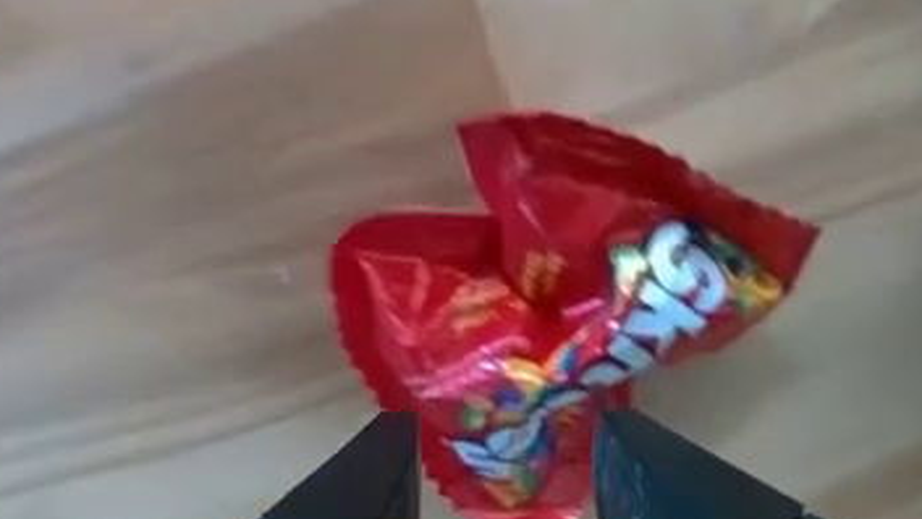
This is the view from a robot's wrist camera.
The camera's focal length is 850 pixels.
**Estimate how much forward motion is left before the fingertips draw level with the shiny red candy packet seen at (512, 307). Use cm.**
2.9 centimetres along the approach axis.

